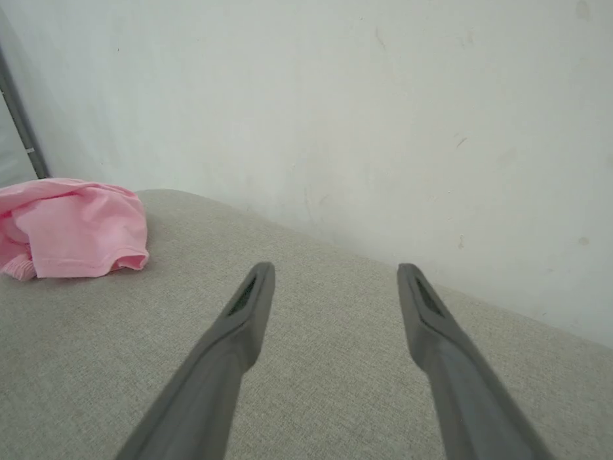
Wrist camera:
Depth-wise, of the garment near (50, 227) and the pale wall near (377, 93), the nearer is the garment.
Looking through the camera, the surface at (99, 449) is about 18.7 cm away.
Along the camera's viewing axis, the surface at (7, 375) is 23.4 cm out.
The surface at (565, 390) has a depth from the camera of 21.3 cm.
